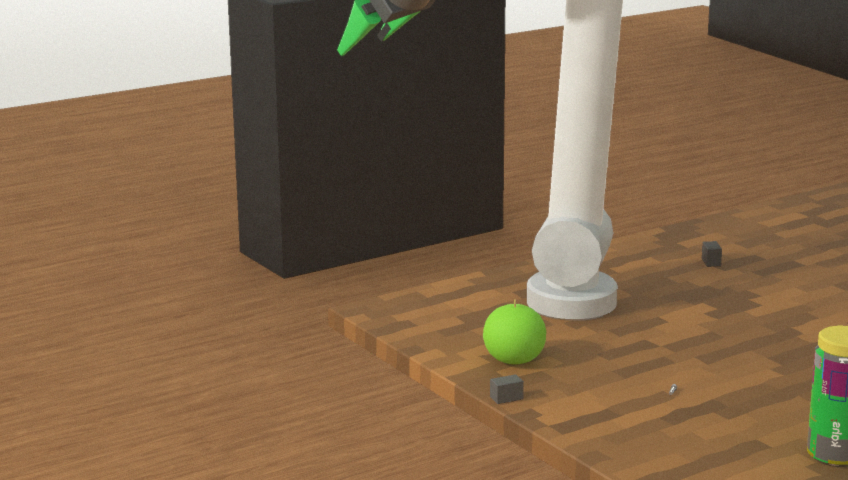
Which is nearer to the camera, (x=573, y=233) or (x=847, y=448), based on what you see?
(x=847, y=448)

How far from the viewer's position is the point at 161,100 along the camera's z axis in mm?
6297

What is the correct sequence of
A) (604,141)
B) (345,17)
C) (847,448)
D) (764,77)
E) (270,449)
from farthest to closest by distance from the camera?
(764,77) → (345,17) → (270,449) → (604,141) → (847,448)

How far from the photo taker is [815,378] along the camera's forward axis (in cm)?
171.7

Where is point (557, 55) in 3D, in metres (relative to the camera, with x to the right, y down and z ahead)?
(0.604, -0.835, 7.033)

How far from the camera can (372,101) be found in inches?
171.53

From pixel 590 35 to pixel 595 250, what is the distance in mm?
292

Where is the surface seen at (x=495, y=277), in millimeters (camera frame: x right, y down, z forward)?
(106, 56, 2299)

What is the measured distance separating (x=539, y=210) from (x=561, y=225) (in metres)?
2.826

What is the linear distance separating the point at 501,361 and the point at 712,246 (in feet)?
1.647

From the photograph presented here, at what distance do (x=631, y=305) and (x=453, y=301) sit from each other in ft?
0.825

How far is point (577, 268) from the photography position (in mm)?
2118

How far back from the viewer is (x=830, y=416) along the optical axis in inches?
67.26

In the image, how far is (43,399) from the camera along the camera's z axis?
3622 millimetres

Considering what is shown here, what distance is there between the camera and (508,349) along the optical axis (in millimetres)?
1964

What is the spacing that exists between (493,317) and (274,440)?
153.1 cm

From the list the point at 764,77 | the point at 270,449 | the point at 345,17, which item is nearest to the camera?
the point at 270,449

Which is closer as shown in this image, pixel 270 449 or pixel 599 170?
pixel 599 170

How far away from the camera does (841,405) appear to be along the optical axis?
169.9 cm

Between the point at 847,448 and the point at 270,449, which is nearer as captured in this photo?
the point at 847,448

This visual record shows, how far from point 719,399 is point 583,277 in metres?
0.301

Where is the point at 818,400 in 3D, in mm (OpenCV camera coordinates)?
(436, 177, 1716)

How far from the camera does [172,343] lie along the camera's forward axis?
3.930 meters
